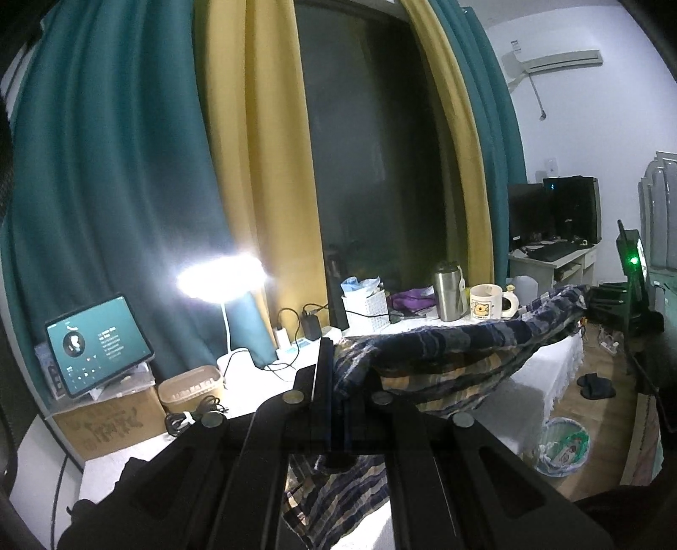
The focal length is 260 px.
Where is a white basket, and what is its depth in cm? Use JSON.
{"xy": [375, 304], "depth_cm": 72.5}
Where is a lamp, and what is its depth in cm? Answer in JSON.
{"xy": [224, 279], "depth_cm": 45.4}
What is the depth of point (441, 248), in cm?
101.4
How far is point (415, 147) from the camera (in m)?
0.916
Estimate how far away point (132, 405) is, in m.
0.352
